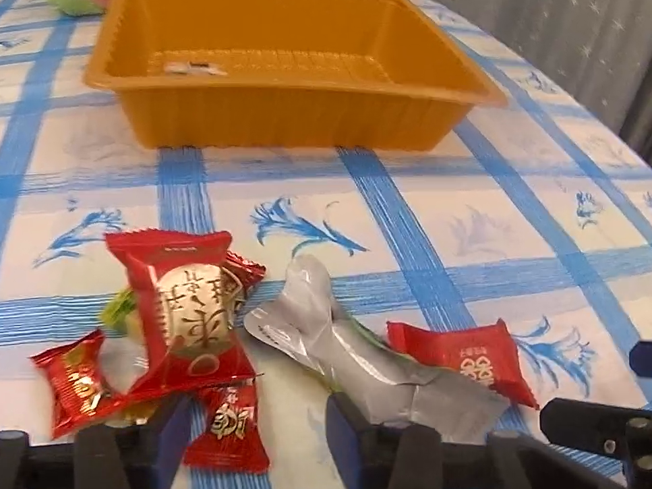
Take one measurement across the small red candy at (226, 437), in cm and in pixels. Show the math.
Physical size ~ 3.1 cm
Edges: (225, 471), (229, 386)
Size in the image = sqrt((229 - 225)**2 + (471 - 386)**2) = 85 px
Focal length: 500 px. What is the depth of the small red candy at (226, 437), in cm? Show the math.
Depth = focal length * physical size / size in the image = 500 * 3.1 / 85 = 18.2 cm
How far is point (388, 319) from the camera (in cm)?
23.4
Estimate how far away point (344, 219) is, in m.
0.284
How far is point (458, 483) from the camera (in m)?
0.088
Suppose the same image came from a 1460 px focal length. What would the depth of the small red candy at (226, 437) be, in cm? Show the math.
Depth = focal length * physical size / size in the image = 1460 * 3.1 / 85 = 53.2 cm
